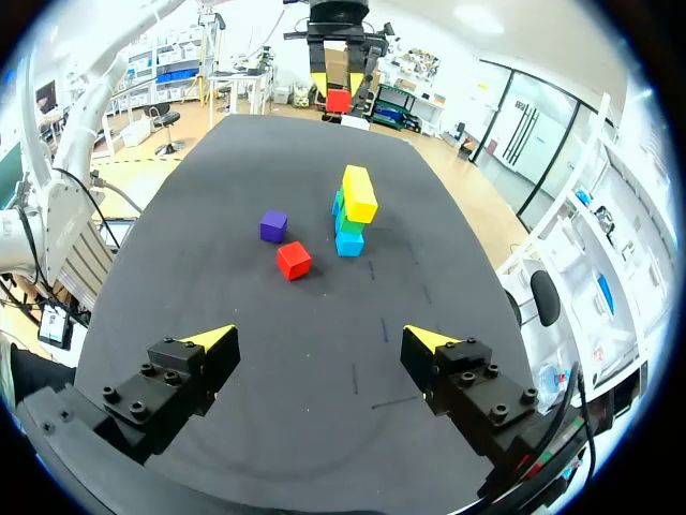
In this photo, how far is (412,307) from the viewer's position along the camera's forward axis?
28.6cm

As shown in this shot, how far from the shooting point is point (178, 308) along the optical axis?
215mm

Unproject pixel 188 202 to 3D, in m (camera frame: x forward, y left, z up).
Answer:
(0.326, 0.239, 0.081)

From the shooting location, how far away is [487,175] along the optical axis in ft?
11.103

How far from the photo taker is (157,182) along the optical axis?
1535mm

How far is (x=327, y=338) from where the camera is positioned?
0.237 metres

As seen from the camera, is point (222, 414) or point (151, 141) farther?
point (151, 141)

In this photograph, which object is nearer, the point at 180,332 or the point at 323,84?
the point at 180,332

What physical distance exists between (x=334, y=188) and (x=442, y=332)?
318mm

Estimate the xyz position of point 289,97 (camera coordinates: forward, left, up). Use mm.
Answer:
(3470, 724, 2838)

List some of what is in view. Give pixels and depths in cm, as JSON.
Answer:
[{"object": "loose red cube", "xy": [293, 260], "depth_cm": 26.1}]

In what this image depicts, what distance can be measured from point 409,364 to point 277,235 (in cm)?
24.4

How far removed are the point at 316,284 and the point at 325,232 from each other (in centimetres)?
9.6

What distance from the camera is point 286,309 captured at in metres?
0.250

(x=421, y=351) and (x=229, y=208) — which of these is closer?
(x=421, y=351)

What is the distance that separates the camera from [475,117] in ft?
11.111

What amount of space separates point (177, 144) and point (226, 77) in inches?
40.57

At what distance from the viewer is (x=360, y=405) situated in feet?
0.630
